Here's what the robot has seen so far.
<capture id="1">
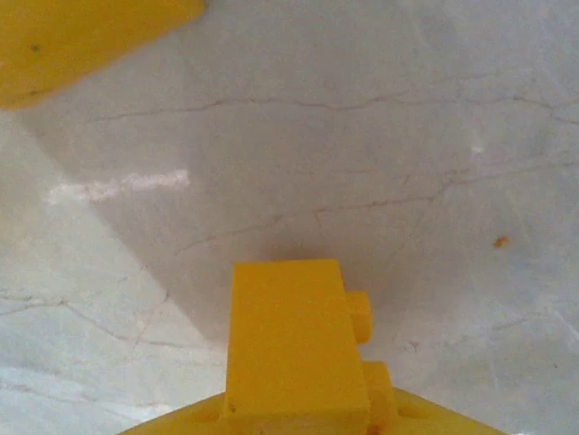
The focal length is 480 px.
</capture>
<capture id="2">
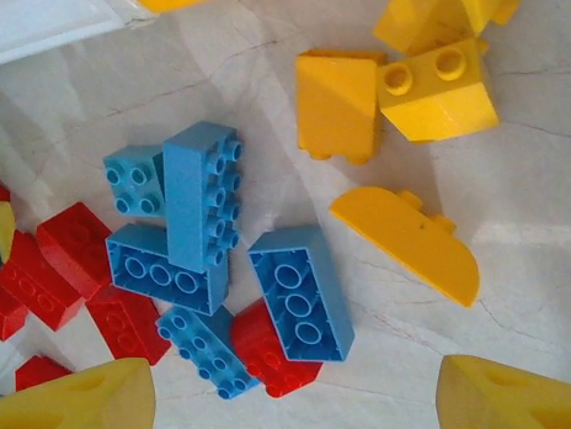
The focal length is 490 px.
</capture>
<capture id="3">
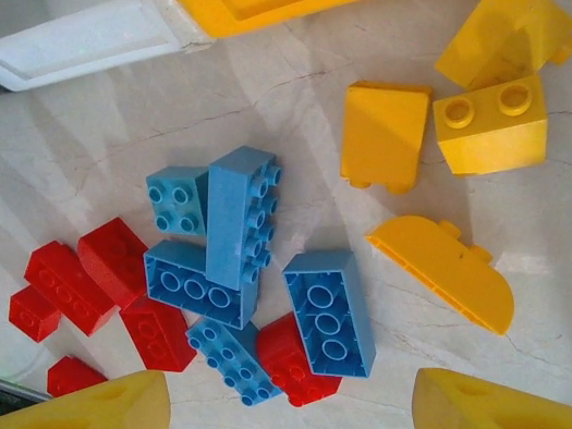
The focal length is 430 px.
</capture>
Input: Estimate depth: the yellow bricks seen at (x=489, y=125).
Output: 13.4 cm or so.
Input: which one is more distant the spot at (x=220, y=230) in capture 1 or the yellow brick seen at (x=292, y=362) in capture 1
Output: The spot at (x=220, y=230) in capture 1 sits farther back.
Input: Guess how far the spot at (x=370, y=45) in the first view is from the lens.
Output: The depth is 7.1 cm.
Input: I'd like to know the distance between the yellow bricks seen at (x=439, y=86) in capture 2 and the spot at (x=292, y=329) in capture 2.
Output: Somewhere around 14.6 cm.
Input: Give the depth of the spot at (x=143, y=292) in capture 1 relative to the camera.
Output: It's 10.2 cm away.
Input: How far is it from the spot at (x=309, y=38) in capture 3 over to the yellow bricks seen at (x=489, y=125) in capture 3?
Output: About 8.5 cm, straight-line.
